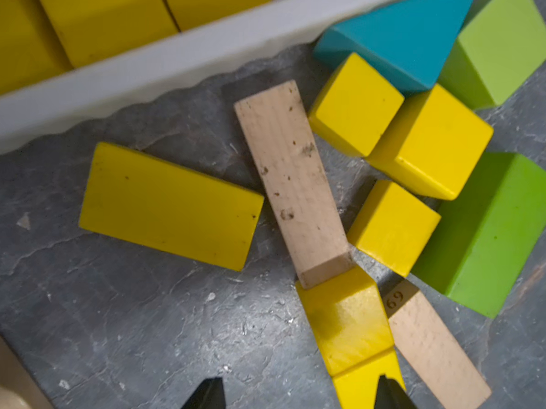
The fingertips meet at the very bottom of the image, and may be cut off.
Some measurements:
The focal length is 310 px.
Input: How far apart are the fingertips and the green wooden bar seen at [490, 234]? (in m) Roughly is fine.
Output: roughly 0.10 metres
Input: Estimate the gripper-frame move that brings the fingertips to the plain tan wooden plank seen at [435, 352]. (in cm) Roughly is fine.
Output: right: 7 centimetres, down: 3 centimetres, forward: 4 centimetres
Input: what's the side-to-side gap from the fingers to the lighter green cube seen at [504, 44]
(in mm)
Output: right: 73 millimetres
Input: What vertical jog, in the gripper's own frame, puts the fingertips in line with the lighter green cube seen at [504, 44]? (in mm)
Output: up: 93 millimetres
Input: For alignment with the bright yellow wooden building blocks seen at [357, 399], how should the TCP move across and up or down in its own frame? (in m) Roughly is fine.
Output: right: 0.03 metres, down: 0.03 metres
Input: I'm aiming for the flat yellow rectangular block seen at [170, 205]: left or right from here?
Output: left
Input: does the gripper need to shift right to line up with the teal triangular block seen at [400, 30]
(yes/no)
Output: yes
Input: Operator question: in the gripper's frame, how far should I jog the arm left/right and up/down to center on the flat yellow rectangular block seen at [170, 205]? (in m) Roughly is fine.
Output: left: 0.05 metres, up: 0.04 metres
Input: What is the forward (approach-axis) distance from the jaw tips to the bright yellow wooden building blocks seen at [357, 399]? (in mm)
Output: roughly 20 millimetres
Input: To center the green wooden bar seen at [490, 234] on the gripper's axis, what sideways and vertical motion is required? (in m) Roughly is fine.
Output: right: 0.08 metres, up: 0.03 metres
